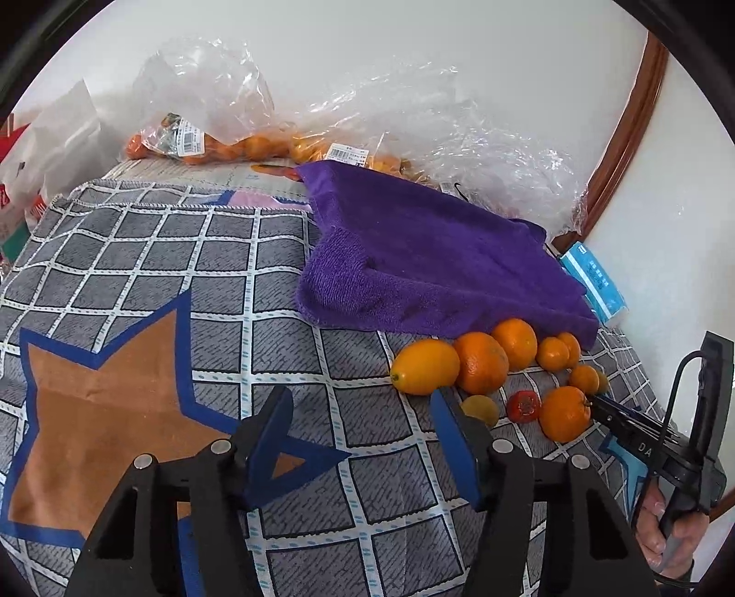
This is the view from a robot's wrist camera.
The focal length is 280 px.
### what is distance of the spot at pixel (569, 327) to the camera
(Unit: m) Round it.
Roughly 0.24 m.

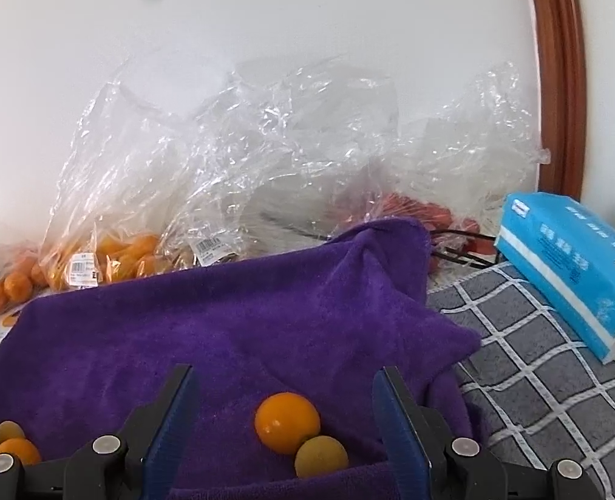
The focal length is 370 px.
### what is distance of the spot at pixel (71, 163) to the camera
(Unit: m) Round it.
Roughly 0.34 m.

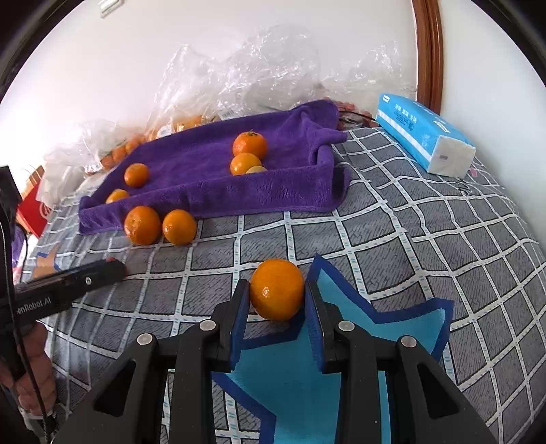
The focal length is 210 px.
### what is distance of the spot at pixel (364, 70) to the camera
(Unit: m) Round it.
Roughly 0.31 m.

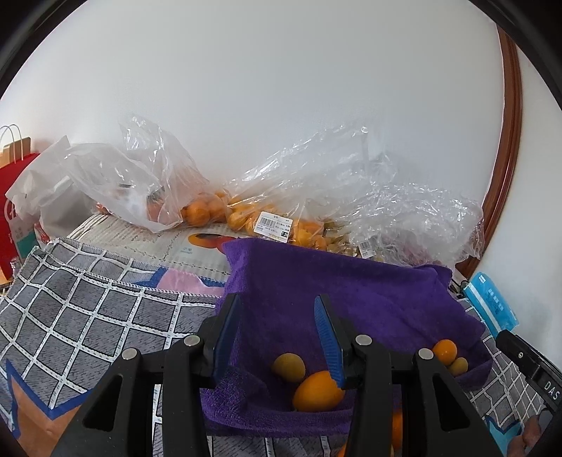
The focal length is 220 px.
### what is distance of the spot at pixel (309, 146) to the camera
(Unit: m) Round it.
Roughly 0.30 m.

